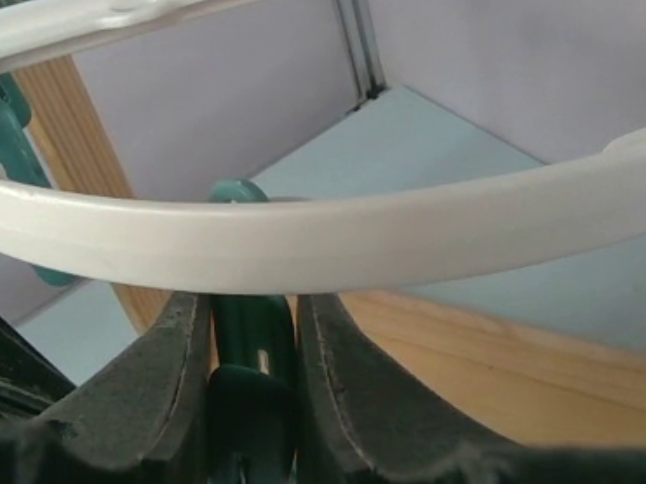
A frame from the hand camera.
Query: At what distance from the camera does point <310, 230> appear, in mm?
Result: Estimated at 108mm.
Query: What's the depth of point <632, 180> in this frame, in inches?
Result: Its depth is about 4.3in.
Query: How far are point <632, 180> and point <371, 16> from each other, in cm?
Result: About 84.0cm apart.
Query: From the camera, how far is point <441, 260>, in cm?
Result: Estimated at 11.0cm.
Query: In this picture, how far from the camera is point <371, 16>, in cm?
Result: The depth is 90.6cm.
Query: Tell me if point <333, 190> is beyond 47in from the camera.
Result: no
